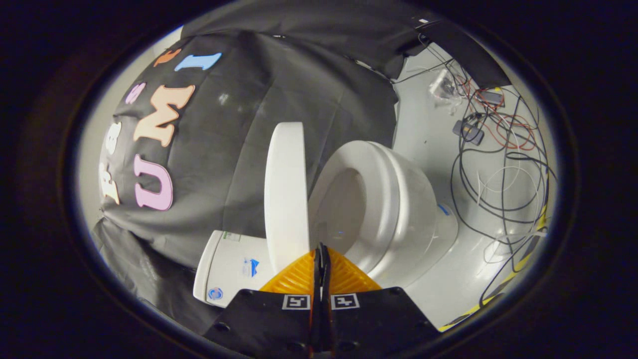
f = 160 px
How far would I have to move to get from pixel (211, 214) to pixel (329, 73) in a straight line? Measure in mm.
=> 973 millimetres
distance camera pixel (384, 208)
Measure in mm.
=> 188 millimetres
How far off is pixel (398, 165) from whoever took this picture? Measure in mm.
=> 213 millimetres
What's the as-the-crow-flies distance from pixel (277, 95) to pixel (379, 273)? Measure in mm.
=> 796 millimetres
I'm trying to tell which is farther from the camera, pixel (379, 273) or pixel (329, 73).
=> Pixel (329, 73)
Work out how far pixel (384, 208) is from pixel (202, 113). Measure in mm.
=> 803 millimetres
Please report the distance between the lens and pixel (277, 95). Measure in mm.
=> 615 millimetres
